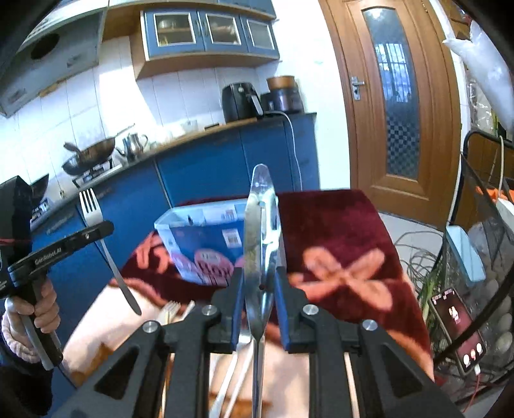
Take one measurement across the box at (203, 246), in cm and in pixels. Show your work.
Physical size ≈ 13.4 cm
Edge pixels: (199, 204), (208, 284)
Size in the image = √((208 − 199)² + (284 − 204)²) = 81 px
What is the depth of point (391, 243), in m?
0.295
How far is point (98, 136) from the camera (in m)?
0.819
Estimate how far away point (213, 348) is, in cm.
6.3
